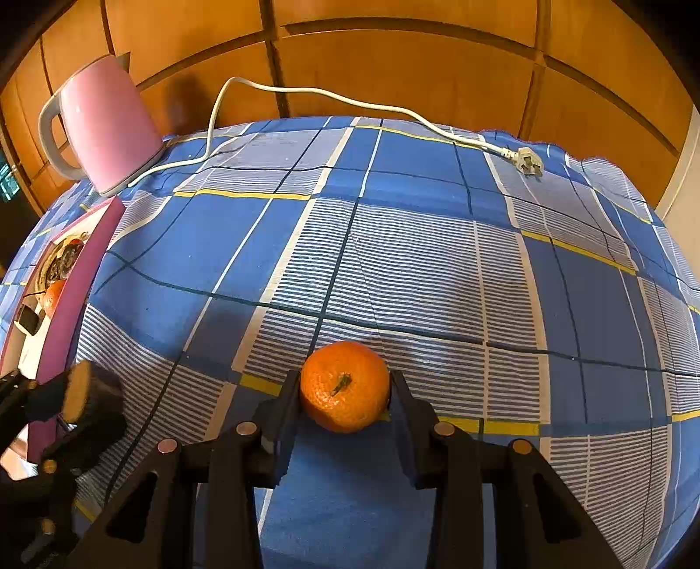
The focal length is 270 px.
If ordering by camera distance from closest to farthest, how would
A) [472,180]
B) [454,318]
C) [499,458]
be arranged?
[499,458] → [454,318] → [472,180]

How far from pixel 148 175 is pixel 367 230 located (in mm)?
330

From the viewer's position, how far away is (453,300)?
148mm

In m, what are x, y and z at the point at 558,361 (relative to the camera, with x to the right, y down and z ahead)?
(0.127, 0.033, 0.120)

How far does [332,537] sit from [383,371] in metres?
0.078

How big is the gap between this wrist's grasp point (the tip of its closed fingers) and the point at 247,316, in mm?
68

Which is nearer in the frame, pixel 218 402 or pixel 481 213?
pixel 218 402

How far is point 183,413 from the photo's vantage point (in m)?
0.116

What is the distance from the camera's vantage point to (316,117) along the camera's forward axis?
0.313 m

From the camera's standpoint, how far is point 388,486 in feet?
0.318

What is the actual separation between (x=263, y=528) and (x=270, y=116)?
49.7 cm

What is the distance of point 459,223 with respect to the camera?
0.184m

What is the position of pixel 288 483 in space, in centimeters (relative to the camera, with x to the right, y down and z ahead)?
(-2.5, 7.9, 9.8)

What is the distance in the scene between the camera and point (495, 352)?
0.128 meters

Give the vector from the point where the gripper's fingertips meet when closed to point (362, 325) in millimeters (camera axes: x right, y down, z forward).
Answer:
(9, -26, 14)

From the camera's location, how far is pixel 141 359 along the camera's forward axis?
0.133m

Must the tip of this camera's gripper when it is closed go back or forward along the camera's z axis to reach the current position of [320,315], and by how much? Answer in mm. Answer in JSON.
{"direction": "forward", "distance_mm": 19}

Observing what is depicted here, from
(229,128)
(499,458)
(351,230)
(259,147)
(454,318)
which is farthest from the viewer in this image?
(229,128)

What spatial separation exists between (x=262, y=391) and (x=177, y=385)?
0.053 m

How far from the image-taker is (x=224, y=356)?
0.448 feet

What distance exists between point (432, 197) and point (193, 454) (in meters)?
0.225

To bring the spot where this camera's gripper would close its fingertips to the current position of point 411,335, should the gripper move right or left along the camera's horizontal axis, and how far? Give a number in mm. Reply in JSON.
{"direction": "right", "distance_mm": 34}

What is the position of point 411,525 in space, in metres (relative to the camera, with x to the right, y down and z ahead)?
(0.029, 0.095, 0.085)

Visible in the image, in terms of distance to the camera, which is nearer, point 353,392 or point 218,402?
point 353,392

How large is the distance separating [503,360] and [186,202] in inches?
11.57

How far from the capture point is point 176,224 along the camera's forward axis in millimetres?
204

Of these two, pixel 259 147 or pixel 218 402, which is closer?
pixel 218 402
